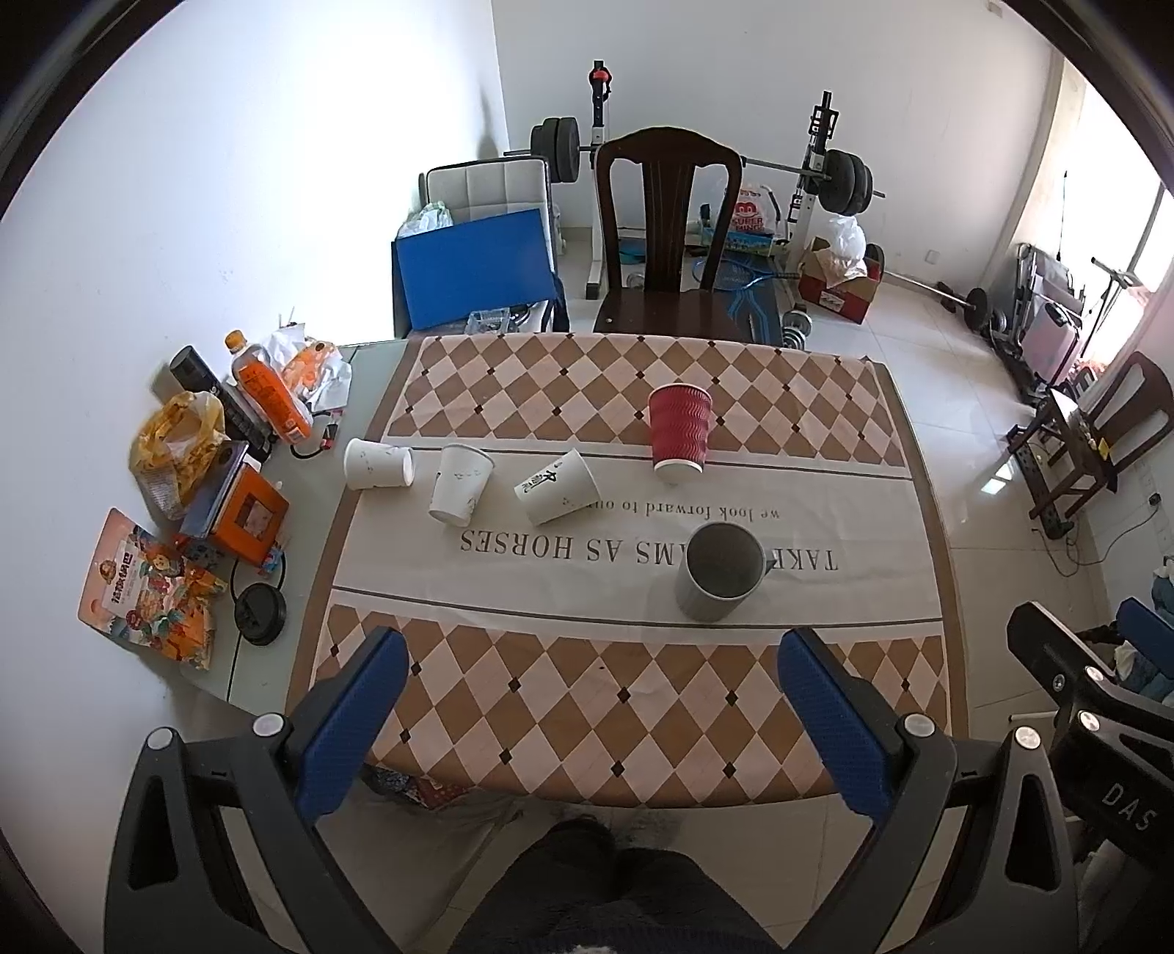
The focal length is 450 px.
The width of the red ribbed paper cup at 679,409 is 75 millimetres.
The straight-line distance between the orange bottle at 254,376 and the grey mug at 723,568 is 705 millimetres.
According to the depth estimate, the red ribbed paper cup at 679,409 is 564 millimetres from the camera.
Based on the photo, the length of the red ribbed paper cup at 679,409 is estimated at 131 millimetres.
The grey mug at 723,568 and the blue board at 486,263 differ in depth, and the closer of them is the grey mug.
